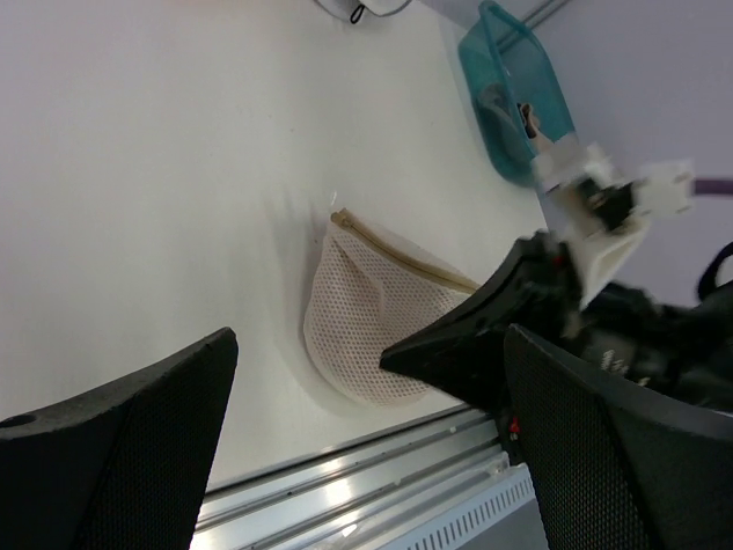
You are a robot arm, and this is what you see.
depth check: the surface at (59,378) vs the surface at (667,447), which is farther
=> the surface at (59,378)
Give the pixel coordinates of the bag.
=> (365,315)
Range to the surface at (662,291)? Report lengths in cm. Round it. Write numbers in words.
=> eighty centimetres
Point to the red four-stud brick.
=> not visible
